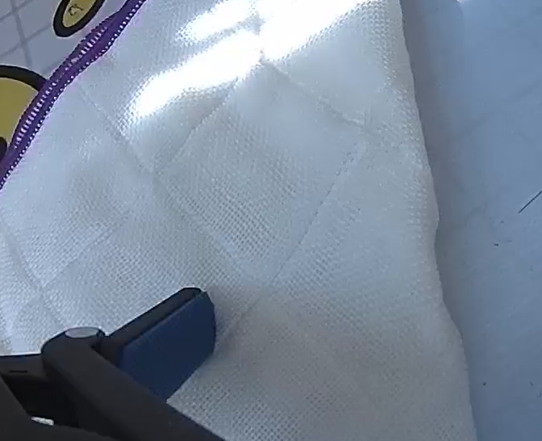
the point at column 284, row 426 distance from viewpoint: 0.140 m
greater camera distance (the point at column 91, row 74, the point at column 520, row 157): the point at column 91, row 74
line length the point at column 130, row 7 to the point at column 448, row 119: 0.112 m
